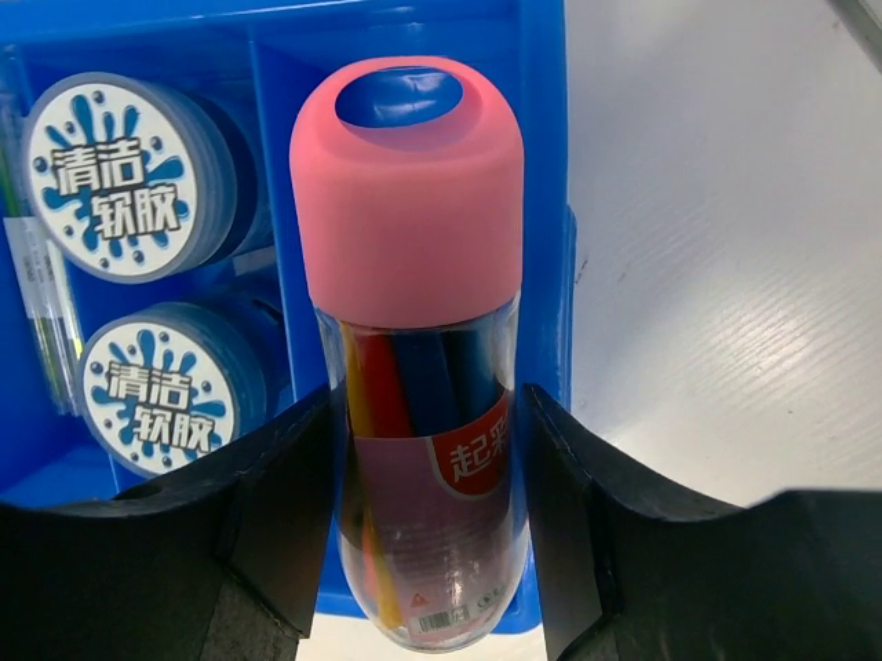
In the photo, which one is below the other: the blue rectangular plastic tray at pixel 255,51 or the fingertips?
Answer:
the fingertips
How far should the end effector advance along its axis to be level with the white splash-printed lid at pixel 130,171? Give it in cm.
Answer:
about 5.9cm
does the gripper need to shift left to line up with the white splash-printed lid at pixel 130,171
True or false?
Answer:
true
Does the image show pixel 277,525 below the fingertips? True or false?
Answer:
true
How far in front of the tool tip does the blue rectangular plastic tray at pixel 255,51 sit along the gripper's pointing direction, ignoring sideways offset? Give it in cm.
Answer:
about 8.5cm
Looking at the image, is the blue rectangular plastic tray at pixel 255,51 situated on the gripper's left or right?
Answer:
left
